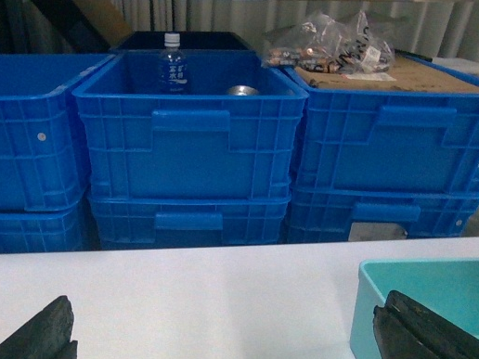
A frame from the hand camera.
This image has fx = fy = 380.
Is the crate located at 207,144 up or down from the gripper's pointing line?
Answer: down
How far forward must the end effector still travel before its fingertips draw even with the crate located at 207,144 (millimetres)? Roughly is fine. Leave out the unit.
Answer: 428
